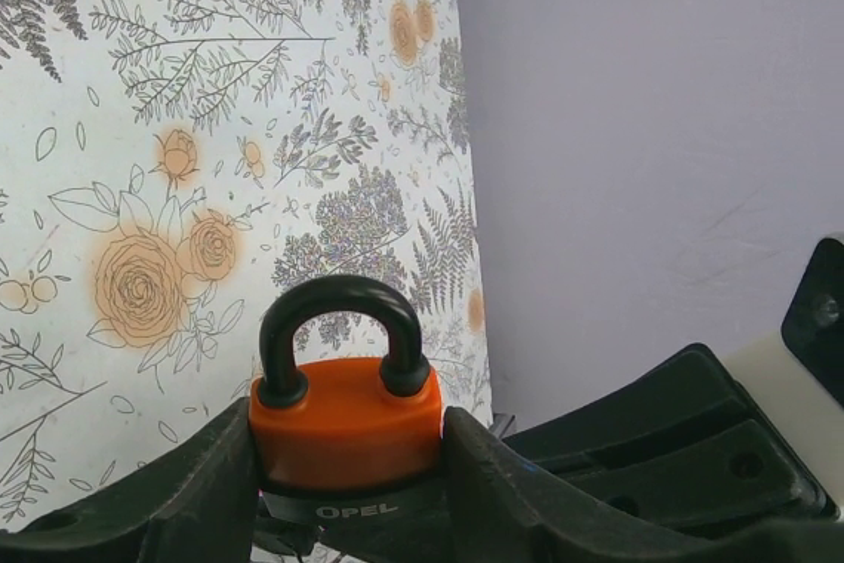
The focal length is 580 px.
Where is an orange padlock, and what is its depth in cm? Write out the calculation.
Position in the image: (345, 428)
Endpoints: (249, 410), (437, 387)
Apparent span = √((437 − 249)² + (410 − 387)²) = 189 px
Actual span ≈ 4.1 cm
Distance = focal length × actual span ÷ apparent span = 580 × 4.1 ÷ 189 = 12.6 cm
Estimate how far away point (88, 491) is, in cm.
19.9
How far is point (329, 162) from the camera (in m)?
0.319
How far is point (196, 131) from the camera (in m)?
0.235
